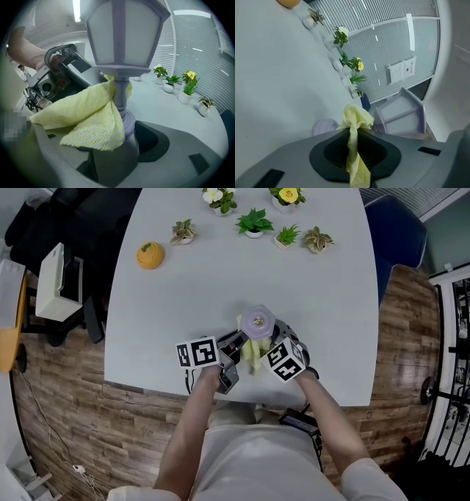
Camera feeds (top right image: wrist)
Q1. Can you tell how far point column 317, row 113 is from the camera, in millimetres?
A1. 138 millimetres

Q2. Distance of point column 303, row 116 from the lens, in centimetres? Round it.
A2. 10 centimetres

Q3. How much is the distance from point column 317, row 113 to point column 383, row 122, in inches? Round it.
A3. 5 inches

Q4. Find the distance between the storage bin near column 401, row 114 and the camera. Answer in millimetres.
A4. 78 millimetres

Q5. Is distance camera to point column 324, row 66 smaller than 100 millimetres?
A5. nope

